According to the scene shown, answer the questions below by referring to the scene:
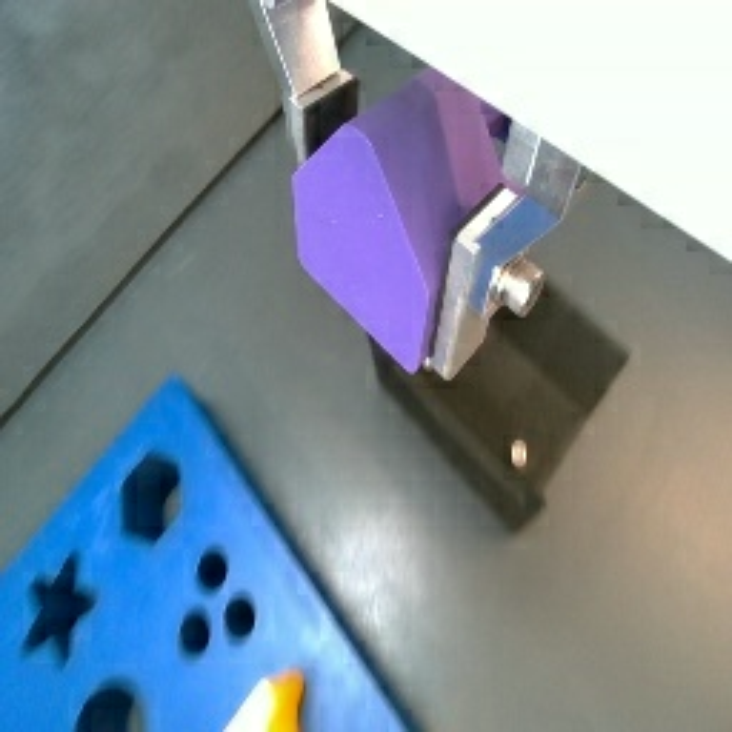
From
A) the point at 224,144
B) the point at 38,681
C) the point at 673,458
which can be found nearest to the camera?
the point at 38,681

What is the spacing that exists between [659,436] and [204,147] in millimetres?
386

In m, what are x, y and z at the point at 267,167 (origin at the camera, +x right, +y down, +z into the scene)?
(-0.081, -0.135, 0.399)

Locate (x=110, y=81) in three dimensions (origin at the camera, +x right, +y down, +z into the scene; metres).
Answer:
(-0.194, -0.170, 0.348)

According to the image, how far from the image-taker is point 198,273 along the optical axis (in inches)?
14.86

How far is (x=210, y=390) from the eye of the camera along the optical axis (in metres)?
0.34

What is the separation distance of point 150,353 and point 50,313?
85 mm

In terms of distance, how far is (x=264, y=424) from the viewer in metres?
0.33

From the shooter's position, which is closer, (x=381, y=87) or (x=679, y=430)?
(x=679, y=430)

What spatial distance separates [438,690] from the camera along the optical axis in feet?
0.87

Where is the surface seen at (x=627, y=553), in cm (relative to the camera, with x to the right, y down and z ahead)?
(16.6, 8.5, 27.2)

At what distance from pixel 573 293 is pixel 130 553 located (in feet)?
1.06

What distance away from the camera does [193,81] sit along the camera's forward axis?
373 mm

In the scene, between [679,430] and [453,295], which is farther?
[679,430]

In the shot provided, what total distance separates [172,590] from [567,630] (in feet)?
0.76

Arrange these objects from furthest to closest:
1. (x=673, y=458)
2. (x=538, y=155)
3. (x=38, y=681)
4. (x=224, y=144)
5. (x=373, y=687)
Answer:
(x=224, y=144) > (x=673, y=458) > (x=38, y=681) > (x=373, y=687) > (x=538, y=155)

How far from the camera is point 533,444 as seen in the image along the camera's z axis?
0.29m

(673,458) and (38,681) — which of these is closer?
(38,681)

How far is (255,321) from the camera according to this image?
356 mm

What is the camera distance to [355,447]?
316 mm

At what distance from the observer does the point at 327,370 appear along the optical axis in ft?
1.10

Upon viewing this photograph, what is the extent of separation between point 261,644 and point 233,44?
35.4 centimetres

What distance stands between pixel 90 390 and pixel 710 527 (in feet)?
1.46
